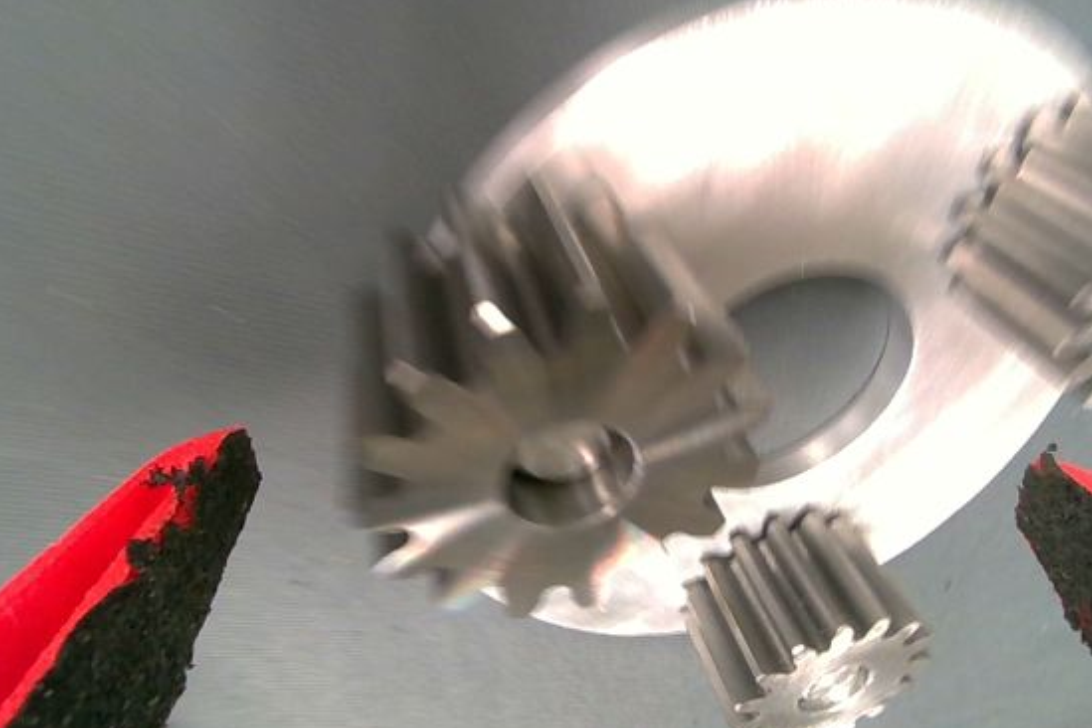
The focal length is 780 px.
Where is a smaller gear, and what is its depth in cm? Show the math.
Location: (806, 637)
Endpoints: (715, 689), (881, 569)
Size in pixels = sqrt((881 - 715)**2 + (689 - 569)**2) = 205 px
Real size ~ 3.9 cm
Depth = focal length * real size / size in pixels = 780 * 3.9 / 205 = 14.8 cm
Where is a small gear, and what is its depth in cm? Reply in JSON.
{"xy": [1073, 247], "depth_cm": 10.7}
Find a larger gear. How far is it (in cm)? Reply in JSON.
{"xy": [577, 406], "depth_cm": 8.2}
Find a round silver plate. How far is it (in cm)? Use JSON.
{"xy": [798, 134], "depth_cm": 10.8}
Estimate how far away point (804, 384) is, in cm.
14.7
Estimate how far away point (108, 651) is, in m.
0.067
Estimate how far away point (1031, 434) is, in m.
0.181
